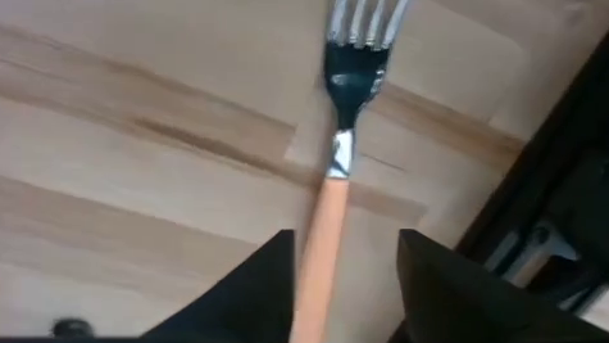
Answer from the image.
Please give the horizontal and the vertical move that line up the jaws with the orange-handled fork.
It needs 0.4 cm to the right and 4.9 cm up.
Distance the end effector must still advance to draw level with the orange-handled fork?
5.8 cm forward.
